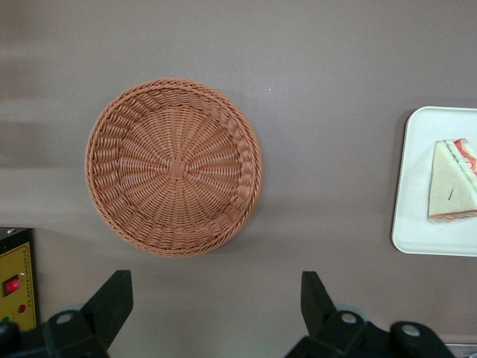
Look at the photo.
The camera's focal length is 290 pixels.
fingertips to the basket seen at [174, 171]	373 mm
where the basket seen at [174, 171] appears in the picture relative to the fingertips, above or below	above
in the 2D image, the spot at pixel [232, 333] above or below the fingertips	below
